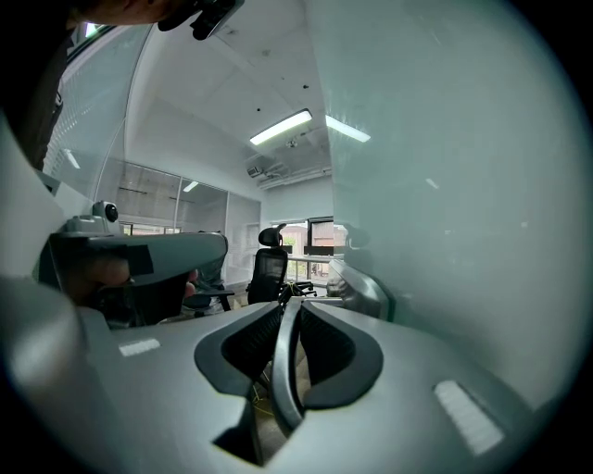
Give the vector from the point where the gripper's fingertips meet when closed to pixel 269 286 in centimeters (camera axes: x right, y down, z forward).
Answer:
(-16.8, 31.6, 82.1)

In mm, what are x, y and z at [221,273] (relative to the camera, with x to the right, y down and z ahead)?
(-934, 516, 1648)

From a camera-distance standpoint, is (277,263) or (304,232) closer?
(277,263)

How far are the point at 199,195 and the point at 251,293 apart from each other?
2848mm

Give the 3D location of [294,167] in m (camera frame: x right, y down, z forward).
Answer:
(-0.003, -1.975, 3.896)

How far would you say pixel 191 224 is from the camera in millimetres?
2680

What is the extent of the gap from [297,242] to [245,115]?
3568 millimetres

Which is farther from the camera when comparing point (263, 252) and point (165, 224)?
point (165, 224)

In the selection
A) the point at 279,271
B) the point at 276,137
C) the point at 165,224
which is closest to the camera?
the point at 279,271

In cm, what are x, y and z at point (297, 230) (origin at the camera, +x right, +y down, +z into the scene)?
(10.9, -11.0, 421.2)

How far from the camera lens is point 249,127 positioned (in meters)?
2.802

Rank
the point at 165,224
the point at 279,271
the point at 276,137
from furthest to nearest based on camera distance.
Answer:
the point at 276,137 → the point at 165,224 → the point at 279,271

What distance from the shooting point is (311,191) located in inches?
150.06

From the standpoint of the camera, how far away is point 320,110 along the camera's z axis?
227.3 centimetres

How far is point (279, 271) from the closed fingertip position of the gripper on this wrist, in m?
0.775

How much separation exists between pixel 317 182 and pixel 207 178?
9.360 ft

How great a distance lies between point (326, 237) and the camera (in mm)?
3721

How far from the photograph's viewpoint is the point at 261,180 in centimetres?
435.2

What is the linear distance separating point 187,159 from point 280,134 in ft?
7.465

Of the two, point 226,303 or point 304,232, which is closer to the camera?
point 226,303

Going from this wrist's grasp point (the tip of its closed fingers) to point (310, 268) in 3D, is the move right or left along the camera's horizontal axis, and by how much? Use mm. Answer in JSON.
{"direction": "right", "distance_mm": 471}

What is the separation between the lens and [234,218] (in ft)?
11.975

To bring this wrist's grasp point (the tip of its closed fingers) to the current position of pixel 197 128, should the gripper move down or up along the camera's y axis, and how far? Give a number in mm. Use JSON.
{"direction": "up", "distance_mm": 2564}

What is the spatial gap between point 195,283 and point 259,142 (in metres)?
2.579

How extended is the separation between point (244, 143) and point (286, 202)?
2.123 meters

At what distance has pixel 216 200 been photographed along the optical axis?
318.8cm

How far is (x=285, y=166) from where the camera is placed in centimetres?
372.6
